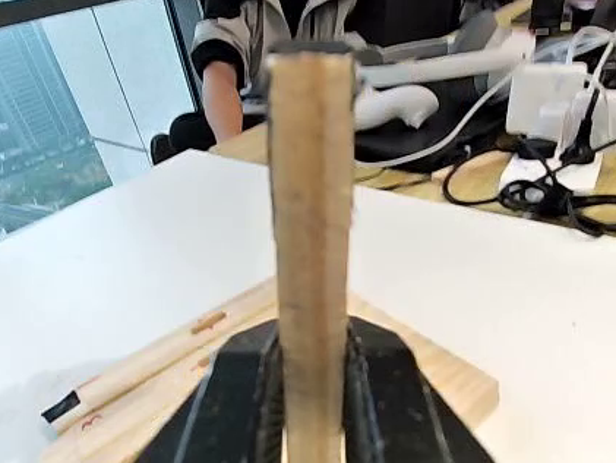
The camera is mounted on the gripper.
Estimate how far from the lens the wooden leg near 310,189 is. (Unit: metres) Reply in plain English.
The distance from the camera to the wooden leg near 310,189 is 0.074 metres.
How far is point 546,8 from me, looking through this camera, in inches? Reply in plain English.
From the viewpoint of this photo, point 546,8 is 45.9 inches away.
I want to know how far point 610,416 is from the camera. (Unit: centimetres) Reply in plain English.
The estimated depth of point 610,416 from the camera is 25.7 centimetres.
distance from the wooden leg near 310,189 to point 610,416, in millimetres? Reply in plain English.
Measured in 3D, the distance from the wooden leg near 310,189 to point 610,416 is 287 millimetres.
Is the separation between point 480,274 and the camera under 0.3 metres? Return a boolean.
False
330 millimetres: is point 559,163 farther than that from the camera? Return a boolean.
True
